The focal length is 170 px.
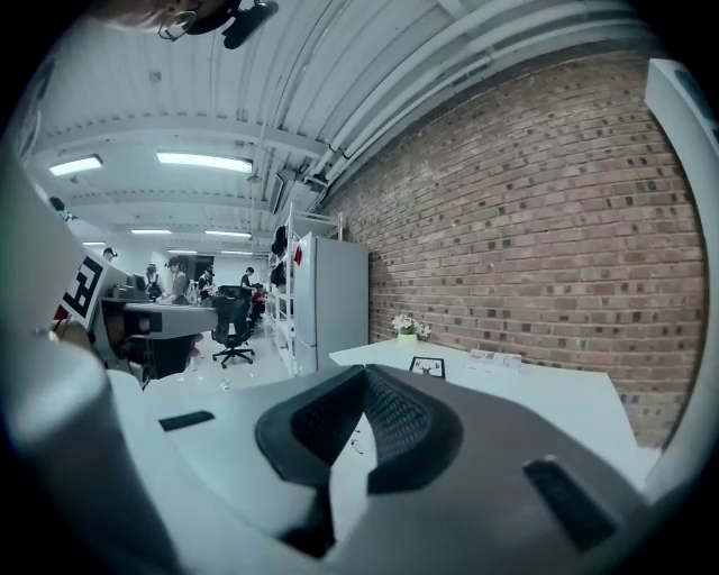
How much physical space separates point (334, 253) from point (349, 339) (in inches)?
28.80

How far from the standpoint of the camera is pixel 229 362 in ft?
6.523

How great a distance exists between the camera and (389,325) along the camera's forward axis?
1387 mm

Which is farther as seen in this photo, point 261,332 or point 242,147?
point 261,332

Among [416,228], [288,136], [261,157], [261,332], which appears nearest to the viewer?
[416,228]

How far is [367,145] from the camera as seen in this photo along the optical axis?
139.2 cm

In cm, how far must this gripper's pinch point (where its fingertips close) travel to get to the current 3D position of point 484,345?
96.9

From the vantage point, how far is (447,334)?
37.50 inches

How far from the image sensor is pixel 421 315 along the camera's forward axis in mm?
1126

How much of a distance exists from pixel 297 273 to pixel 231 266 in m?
4.068

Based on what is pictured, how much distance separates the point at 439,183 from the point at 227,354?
10.681 ft

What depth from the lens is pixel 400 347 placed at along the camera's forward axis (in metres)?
0.986

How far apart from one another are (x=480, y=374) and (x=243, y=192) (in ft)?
13.879

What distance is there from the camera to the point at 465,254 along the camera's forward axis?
875 mm

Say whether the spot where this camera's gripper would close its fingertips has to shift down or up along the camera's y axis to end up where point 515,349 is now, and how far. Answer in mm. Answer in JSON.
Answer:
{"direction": "down", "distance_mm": 281}

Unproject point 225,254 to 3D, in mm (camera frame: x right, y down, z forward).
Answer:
(-3944, -780, 3939)

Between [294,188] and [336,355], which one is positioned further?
[294,188]

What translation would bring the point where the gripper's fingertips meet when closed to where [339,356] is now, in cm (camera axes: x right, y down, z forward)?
(-12.5, 34.4, 73.8)

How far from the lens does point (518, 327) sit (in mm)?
629

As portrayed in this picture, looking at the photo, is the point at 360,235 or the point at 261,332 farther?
the point at 261,332

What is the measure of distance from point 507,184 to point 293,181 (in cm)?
254.7

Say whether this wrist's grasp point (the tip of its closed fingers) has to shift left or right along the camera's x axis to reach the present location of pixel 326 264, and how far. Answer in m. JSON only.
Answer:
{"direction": "left", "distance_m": 0.290}

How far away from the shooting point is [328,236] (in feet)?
7.321

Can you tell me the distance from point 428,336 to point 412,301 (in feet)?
0.889

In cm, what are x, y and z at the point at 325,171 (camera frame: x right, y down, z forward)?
(-52.8, -148.4, 199.1)

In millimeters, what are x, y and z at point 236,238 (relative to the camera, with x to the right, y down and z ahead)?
(-3615, -1222, 4007)

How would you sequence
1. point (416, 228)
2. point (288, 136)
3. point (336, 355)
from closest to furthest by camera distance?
point (336, 355), point (416, 228), point (288, 136)
